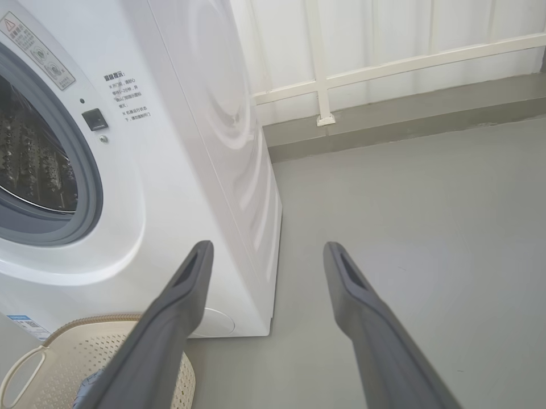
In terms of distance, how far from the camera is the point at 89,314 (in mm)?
515

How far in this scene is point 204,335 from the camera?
0.530 m

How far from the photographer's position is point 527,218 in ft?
2.061

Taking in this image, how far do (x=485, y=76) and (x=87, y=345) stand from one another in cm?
158.3

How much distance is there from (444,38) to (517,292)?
905mm

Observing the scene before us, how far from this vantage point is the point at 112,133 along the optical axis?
31.3 centimetres

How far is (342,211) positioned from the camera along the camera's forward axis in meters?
0.802

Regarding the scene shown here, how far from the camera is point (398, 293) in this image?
55.0cm

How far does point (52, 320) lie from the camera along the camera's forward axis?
1.781 feet

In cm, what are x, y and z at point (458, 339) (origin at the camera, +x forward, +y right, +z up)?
(45.6, 30.9, -22.5)

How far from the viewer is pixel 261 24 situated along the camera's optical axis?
1.071 meters

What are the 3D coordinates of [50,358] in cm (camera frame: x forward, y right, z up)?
(46.5, -41.1, -28.3)

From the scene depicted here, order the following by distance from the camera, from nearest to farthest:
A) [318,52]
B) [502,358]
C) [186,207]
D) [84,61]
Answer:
[84,61] < [186,207] < [502,358] < [318,52]

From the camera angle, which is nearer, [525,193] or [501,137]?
[525,193]

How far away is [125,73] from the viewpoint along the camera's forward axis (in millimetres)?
260

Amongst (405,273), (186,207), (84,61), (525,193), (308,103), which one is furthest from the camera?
(308,103)

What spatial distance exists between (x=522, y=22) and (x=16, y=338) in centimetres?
180.6

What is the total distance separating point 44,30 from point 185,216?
0.227m

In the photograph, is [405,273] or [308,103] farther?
[308,103]

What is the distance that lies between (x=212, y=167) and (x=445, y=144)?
89.6 cm

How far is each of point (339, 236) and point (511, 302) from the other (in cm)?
35.5

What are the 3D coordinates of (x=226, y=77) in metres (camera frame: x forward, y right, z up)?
(0.470, -0.077, 0.207)

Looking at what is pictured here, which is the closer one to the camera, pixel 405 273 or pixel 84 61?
pixel 84 61
